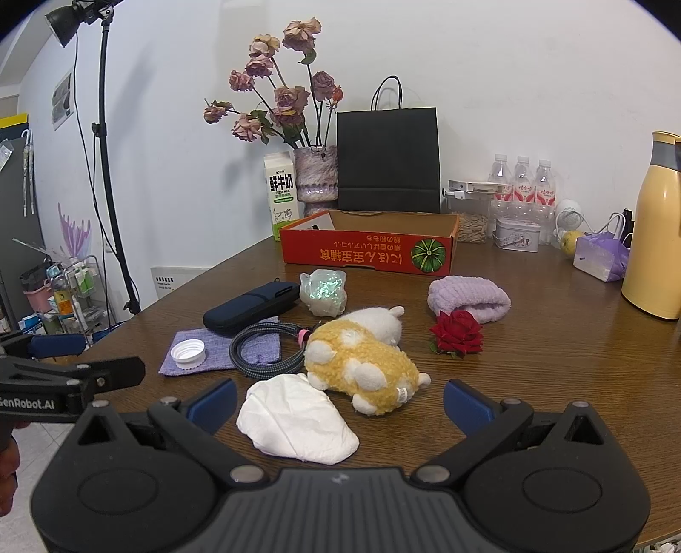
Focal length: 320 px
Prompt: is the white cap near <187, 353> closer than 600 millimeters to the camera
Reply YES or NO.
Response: YES.

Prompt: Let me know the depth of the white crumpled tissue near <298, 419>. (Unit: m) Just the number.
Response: 0.23

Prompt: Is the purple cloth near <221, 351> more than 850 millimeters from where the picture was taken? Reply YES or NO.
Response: NO.

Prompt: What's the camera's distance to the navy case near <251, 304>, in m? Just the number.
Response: 0.39

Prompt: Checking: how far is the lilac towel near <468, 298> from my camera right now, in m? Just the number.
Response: 0.35

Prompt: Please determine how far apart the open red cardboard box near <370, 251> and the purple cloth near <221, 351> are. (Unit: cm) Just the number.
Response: 31

